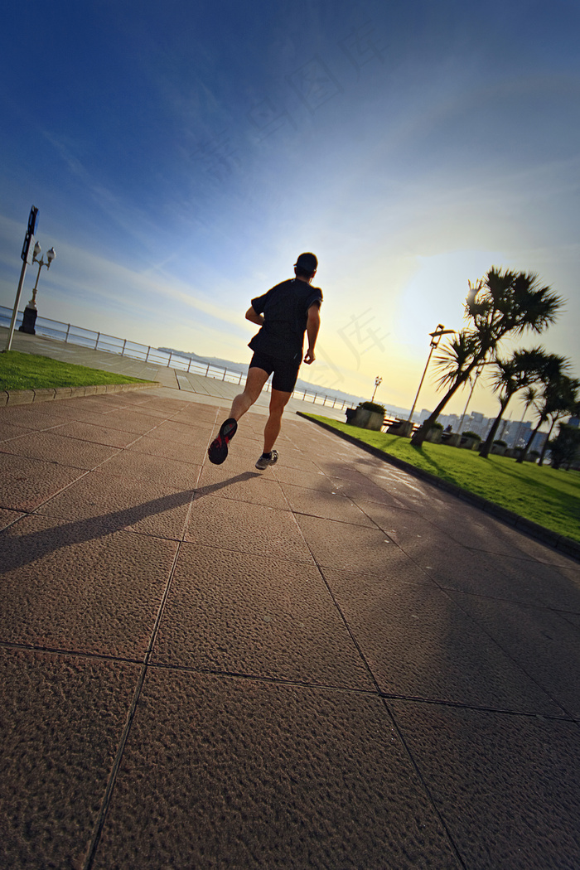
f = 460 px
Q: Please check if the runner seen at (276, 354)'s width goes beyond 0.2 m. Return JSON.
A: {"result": true}
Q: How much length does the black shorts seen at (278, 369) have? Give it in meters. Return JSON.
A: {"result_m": 0.38}
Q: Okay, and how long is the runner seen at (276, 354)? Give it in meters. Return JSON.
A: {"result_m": 1.72}
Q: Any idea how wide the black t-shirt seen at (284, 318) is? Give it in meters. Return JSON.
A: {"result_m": 0.42}
